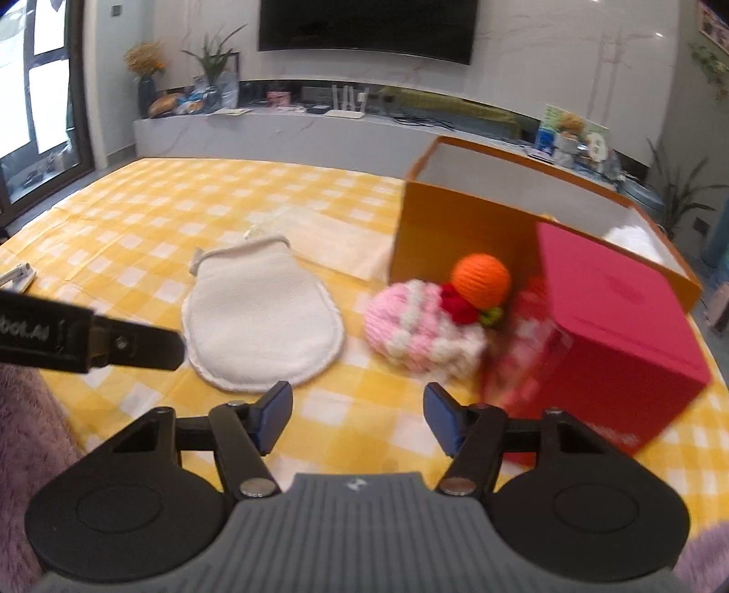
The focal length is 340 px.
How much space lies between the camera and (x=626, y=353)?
0.122m

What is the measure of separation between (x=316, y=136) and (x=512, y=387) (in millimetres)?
1845

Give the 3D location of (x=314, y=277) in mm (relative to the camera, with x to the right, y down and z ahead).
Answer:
(-45, -29, 326)

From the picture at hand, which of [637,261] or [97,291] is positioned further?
[97,291]

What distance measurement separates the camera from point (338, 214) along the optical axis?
44.8 cm

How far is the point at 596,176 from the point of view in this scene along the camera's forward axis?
1.420 m

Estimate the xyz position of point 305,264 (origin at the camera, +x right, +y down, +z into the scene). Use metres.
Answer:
(-0.058, -0.044, 0.348)

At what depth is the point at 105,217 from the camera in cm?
42.5

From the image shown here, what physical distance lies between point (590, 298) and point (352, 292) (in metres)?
0.216

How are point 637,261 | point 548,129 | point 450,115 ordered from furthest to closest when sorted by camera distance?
point 450,115 → point 548,129 → point 637,261

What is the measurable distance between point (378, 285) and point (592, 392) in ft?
0.747

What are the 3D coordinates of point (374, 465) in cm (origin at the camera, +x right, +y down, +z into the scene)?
(0.8, 9.9, 19.8)

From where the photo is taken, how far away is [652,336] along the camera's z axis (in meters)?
0.131

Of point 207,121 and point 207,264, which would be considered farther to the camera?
point 207,121

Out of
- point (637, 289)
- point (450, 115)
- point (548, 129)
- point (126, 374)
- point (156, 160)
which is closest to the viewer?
point (637, 289)

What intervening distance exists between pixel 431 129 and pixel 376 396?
170.2 cm

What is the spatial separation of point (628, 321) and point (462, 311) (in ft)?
0.401

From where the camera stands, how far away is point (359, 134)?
1.631 meters

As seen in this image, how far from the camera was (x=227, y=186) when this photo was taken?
51.0 centimetres

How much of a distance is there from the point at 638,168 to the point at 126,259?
232.9 cm

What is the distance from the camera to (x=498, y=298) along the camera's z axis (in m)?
0.233

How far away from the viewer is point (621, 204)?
0.355 m
